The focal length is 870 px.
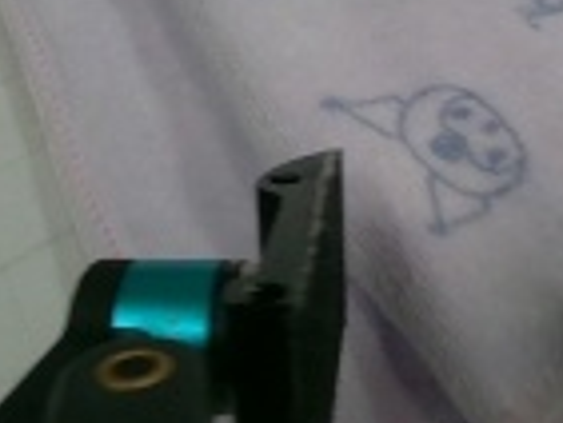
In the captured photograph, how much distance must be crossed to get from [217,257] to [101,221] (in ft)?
0.071

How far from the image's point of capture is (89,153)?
15.6 centimetres

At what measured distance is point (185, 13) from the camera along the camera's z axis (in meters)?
0.167

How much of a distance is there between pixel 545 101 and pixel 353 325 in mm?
50

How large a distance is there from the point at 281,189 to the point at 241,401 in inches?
1.02

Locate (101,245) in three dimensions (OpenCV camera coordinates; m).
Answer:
(-0.028, 0.005, 0.144)

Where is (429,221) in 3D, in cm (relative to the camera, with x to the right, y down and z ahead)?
(2.2, 0.1, 12.5)

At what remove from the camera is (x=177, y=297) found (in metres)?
0.081

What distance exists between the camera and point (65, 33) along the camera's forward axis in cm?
17.3

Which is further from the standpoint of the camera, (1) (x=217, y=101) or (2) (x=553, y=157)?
(1) (x=217, y=101)

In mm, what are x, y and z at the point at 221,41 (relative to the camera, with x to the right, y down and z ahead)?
(-11, -31, 161)

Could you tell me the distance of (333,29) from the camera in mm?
156

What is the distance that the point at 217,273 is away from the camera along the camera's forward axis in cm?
8.3

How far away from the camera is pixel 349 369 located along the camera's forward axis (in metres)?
0.116

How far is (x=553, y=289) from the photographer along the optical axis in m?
0.117

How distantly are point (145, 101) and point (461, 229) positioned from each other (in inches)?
2.67

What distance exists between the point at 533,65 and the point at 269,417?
9.1 cm

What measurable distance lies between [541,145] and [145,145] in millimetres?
68

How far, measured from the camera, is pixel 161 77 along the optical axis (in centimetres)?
16.5
